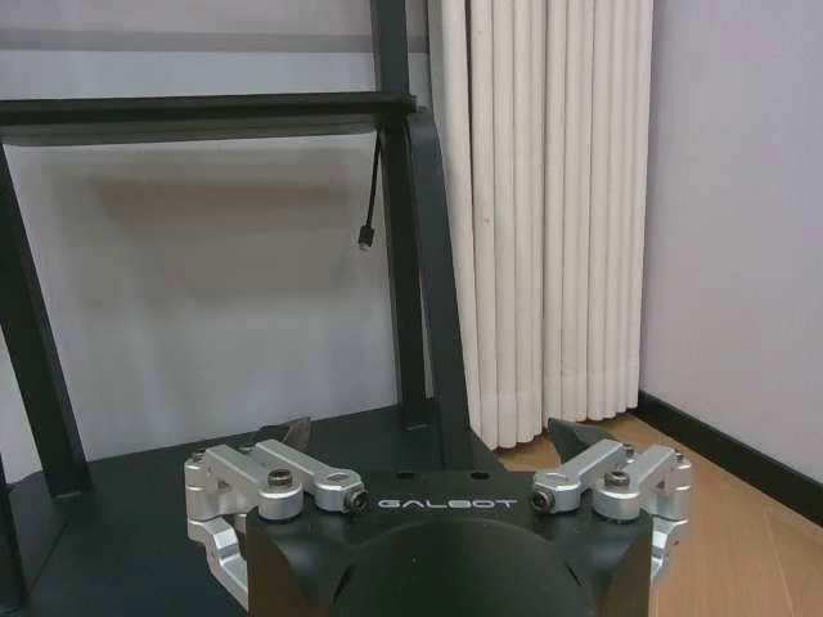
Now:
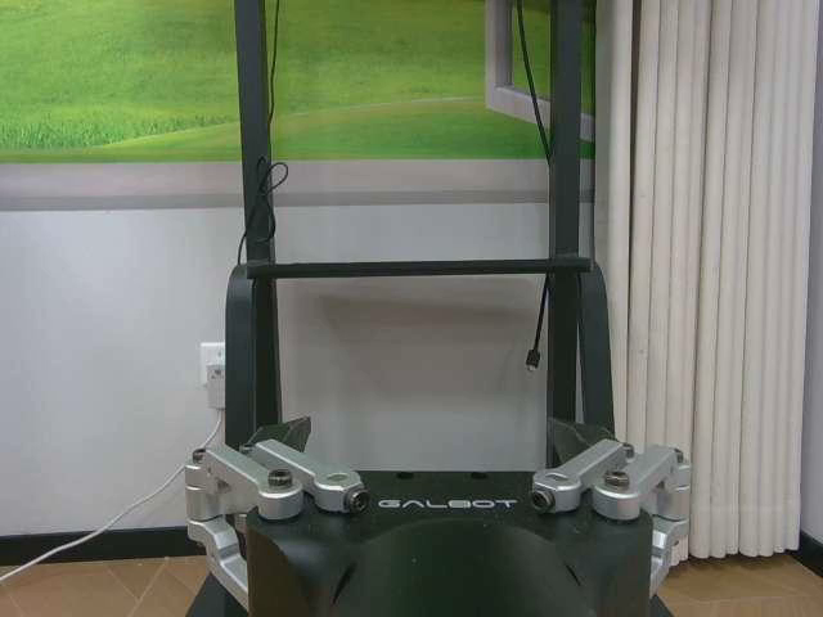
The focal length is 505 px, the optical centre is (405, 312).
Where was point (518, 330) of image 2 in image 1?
[355, 211]
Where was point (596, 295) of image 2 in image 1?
[427, 144]
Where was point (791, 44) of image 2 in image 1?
out of view
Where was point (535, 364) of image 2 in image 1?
[369, 242]
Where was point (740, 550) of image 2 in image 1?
[588, 416]
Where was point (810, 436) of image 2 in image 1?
[648, 297]
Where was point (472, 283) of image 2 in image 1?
[294, 155]
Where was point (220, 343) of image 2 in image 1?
out of view
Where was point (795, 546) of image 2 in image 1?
[634, 404]
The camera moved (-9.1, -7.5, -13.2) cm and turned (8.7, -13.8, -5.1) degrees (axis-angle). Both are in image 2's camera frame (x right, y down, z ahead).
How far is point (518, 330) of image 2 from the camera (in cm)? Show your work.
Same point in image 1: (355, 211)
Lens distortion: small
Without the rotation = (355, 211) rotated by (-8.7, 13.8, 5.1) degrees = (483, 290)
Disparity in y = 290 - 330 = -40 px
Pixels from centre = 290 - 312 = -22 px
Depth = (focal length * move down - pixels from centre * move ahead) / disparity = (505 * (-7.5) - (-22) * (-13.2)) / (-40) = (-3787.5 - 290.4) / (-40) = -4077.9 / (-40) = 101.9 cm
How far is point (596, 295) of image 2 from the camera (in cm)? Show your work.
Same point in image 1: (427, 144)
Lens distortion: small
Without the rotation = (427, 144) rotated by (-8.7, 13.8, 5.1) degrees = (561, 229)
Disparity in y = 229 - 295 = -66 px
Pixels from centre = 229 - 312 = -83 px
Depth = (focal length * move down - pixels from centre * move ahead) / disparity = (505 * (-7.5) - (-83) * (-13.2)) / (-66) = (-3787.5 - 1095.6) / (-66) = -4883.1 / (-66) = 74.0 cm
